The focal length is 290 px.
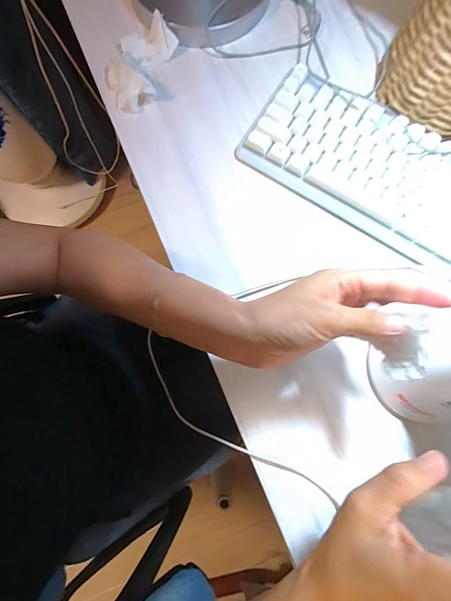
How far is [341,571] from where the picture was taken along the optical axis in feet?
0.548

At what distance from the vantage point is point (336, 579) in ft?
0.552

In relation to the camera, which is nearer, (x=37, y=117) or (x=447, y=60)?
(x=447, y=60)

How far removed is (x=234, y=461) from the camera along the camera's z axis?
3.367 feet

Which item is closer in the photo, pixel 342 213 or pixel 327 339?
pixel 327 339

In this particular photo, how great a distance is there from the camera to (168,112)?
33.9 cm

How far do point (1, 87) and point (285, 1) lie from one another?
69.0 cm

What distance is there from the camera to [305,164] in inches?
12.50

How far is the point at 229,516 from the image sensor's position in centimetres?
94.7

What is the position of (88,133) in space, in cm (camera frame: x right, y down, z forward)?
(-43.7, -52.4, 86.3)

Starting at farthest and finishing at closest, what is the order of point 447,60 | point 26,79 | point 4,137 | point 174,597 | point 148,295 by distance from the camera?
point 4,137 > point 26,79 > point 174,597 > point 447,60 > point 148,295

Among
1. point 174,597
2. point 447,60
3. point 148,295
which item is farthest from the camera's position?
point 174,597

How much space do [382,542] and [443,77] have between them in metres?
0.389

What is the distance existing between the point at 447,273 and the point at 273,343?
0.246 meters

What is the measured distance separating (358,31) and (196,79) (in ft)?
0.692

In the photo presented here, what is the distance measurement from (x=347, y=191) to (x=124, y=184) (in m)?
0.997

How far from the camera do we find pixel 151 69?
0.339 metres

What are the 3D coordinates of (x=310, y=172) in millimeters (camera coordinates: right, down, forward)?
(87, -137, 317)

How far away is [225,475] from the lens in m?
1.013

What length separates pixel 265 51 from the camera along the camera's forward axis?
36.2 centimetres

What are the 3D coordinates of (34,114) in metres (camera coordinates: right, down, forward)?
(-0.523, -0.505, 0.731)

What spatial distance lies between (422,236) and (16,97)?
0.930 metres

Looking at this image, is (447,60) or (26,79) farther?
(26,79)
